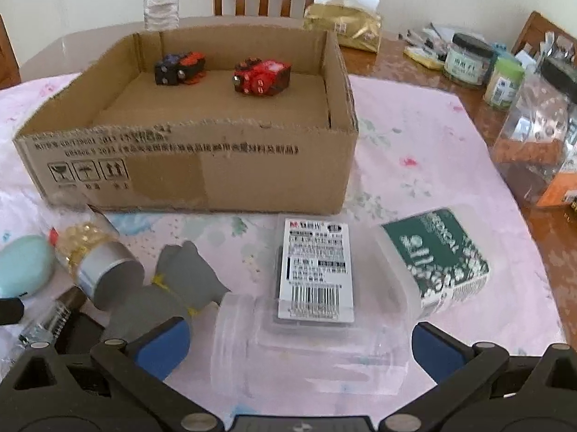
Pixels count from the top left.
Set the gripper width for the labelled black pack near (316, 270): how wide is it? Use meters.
It's about 0.045 meters across.

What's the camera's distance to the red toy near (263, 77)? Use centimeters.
The red toy near (263, 77) sits about 32.2 centimeters away.

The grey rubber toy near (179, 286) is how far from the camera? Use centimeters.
It's about 17.0 centimeters away.

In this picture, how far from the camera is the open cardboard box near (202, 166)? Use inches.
The camera is 8.4 inches from the open cardboard box near (202, 166).

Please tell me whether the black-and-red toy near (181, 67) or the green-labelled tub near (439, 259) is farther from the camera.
The black-and-red toy is the more distant one.

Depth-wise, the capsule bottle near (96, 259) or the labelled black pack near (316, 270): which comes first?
The closer one is the capsule bottle.

